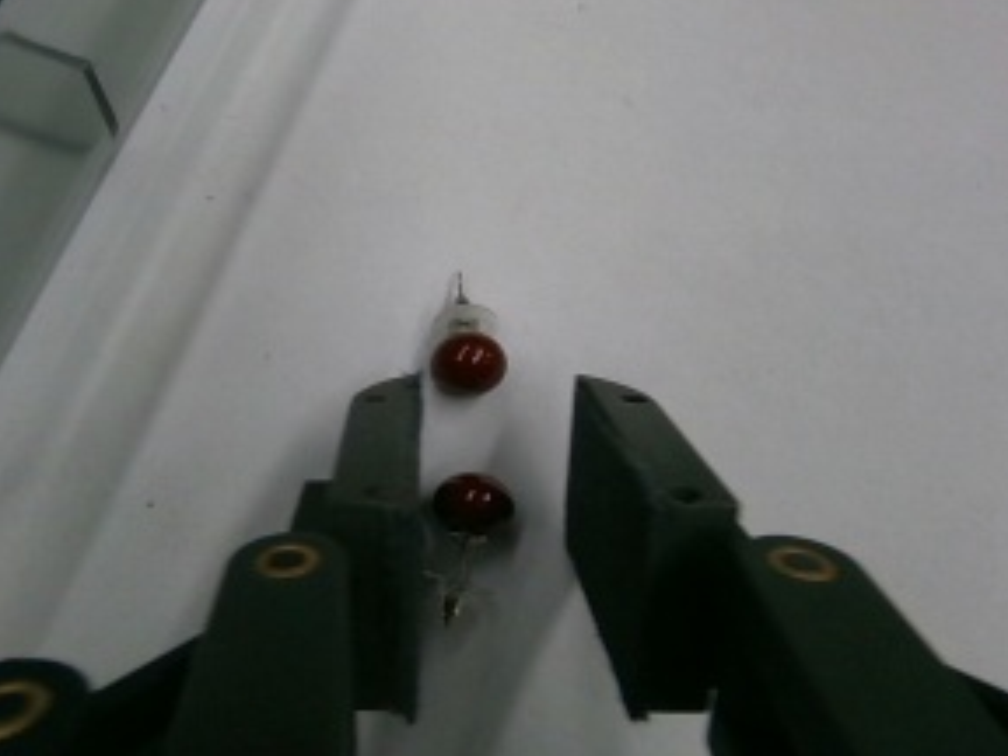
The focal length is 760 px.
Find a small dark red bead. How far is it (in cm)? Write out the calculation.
Pixel: (470, 362)
Endpoints: (432, 364), (505, 364)
Size in the image = 505 - 432 = 73 px
True size ≈ 1.1 cm
Depth = focal length × true size / size in the image = 760 × 1.1 / 73 = 11.5 cm
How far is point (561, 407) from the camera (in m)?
0.121
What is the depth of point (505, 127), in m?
0.134
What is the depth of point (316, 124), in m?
0.131
